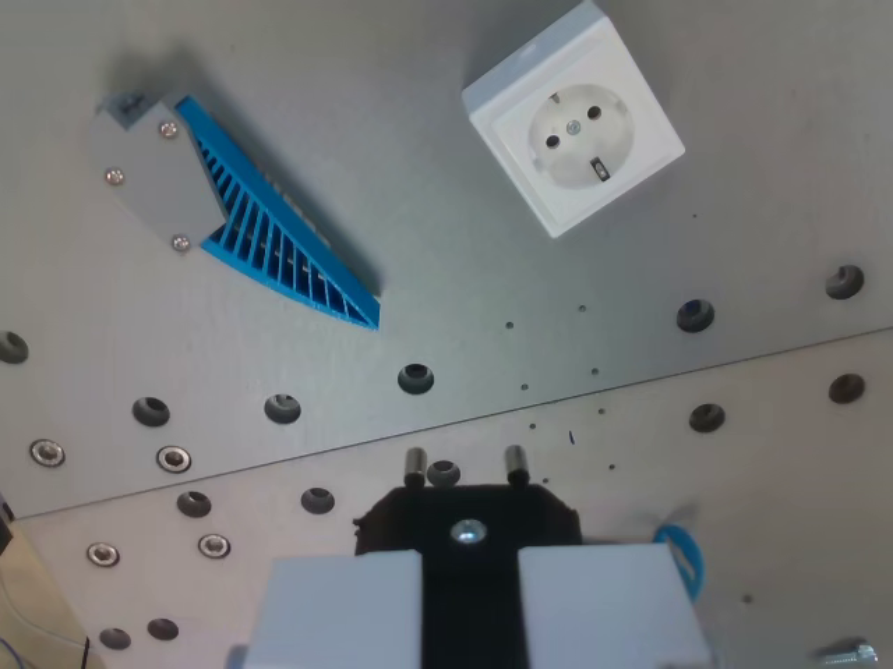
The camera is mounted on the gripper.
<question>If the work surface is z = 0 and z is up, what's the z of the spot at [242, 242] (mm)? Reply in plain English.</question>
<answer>It's 27 mm up.</answer>
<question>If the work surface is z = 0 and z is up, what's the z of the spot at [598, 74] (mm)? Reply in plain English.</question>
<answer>Its height is 50 mm.</answer>
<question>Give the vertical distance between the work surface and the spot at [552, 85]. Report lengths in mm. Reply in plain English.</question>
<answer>Its height is 50 mm.</answer>
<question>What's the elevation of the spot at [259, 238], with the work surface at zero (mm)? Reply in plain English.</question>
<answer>Its height is 21 mm.</answer>
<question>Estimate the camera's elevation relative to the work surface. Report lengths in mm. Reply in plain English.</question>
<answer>It's 369 mm up.</answer>
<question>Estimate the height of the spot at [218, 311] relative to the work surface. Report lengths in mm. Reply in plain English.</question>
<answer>Its height is 0 mm.</answer>
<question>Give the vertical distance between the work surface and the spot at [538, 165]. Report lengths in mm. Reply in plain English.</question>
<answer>It's 47 mm up.</answer>
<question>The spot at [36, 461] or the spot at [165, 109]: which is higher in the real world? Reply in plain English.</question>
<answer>The spot at [165, 109] is higher.</answer>
